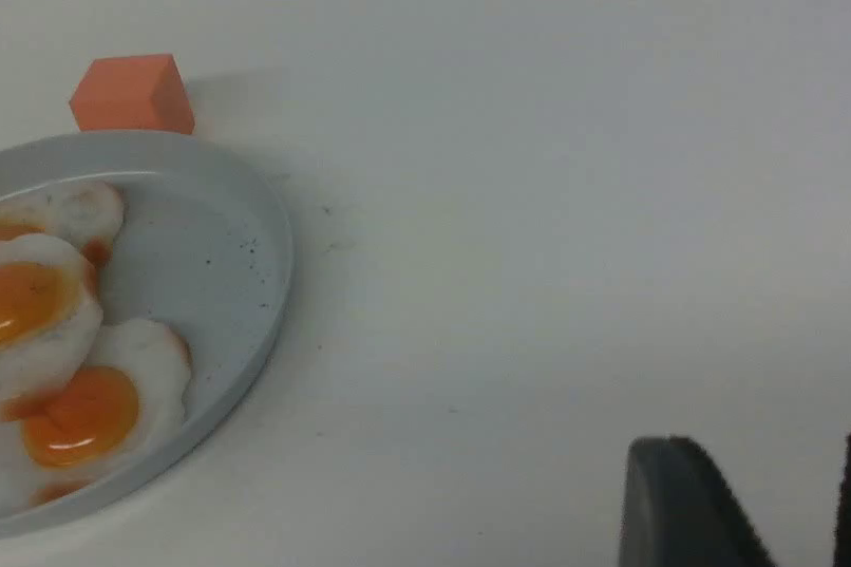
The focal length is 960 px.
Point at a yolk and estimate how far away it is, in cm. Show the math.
Pixel: (82, 426)
Edge pixels: (37, 462), (129, 379)
Size in the image = √((129 - 37)² + (462 - 379)²) = 124 px
Actual size ≈ 3.7 cm
Depth = focal length · actual size / size in the image = 960 · 3.7 / 124 = 28.6 cm
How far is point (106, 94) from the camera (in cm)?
38.7
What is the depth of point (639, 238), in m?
0.337
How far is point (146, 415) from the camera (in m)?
0.302
